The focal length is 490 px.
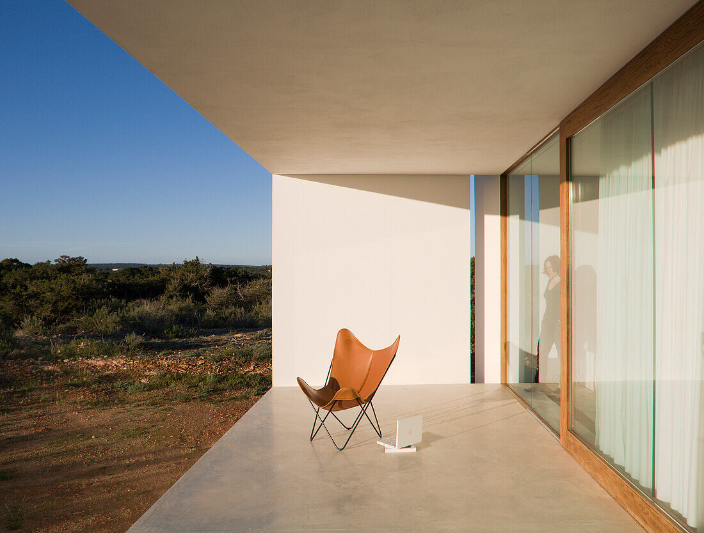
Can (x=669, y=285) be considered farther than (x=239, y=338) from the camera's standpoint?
No

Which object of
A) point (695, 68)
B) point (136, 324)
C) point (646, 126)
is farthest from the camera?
point (136, 324)

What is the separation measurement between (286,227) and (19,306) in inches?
456

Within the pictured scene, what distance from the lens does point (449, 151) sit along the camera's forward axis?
15.8ft

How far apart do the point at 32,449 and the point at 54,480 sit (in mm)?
1539

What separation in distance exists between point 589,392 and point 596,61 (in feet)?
6.79

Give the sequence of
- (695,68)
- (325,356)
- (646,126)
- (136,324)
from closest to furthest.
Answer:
(695,68) < (646,126) < (325,356) < (136,324)

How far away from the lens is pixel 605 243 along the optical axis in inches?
120

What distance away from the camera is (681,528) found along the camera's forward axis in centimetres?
226

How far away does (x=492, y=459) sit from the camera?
3637 millimetres

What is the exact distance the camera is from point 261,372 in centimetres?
1135

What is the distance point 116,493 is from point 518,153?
18.4 ft

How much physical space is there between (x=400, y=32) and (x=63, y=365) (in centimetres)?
1136

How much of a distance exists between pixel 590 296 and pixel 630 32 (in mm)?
1639

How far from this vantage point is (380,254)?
6.16 m

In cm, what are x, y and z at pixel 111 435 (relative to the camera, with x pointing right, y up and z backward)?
(-369, -259, -755)

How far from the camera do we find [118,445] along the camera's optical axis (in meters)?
7.10

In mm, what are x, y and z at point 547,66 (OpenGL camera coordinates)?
(1102, 1131, -2777)

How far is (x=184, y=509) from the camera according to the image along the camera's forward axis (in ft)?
9.40

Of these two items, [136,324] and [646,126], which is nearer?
[646,126]

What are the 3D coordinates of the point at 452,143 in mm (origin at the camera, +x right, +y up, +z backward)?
(921, 1133, -4531)

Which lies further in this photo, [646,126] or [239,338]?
[239,338]

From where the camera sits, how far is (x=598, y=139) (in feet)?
10.5
